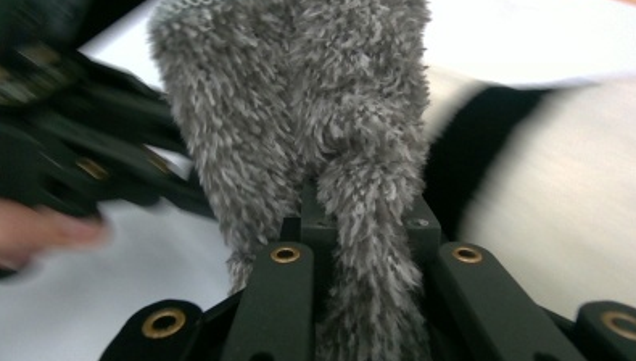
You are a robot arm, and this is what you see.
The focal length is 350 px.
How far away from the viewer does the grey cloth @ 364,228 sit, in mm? The grey cloth @ 364,228 sits 75 millimeters from the camera.
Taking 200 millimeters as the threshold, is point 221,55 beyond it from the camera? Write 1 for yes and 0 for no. 0
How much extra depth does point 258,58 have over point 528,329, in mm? Depth-wise, point 258,58 exceeds point 528,329 by 45 millimeters.
